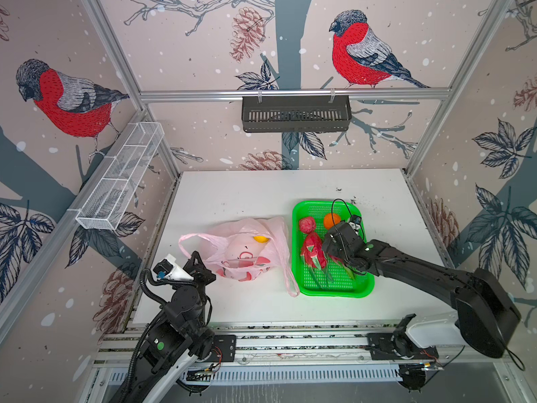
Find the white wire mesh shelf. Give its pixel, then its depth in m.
(117, 178), 0.795 m
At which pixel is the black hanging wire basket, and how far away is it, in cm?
(273, 114), 110.3 cm
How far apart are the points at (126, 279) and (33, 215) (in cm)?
40.8
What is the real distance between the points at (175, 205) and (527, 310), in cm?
128.3
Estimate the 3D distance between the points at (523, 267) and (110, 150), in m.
1.29
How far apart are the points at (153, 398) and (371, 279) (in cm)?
66.1
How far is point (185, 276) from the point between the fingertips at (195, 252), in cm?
11.0
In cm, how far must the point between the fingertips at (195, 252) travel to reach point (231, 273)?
12.9
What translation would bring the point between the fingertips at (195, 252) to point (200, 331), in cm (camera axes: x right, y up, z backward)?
3.8, -19.5, 7.0
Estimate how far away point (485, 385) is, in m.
0.69
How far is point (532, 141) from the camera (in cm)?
64.3
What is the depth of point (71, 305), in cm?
66.2
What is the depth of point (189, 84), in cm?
93.4
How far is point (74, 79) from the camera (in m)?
0.70
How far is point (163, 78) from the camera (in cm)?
93.5
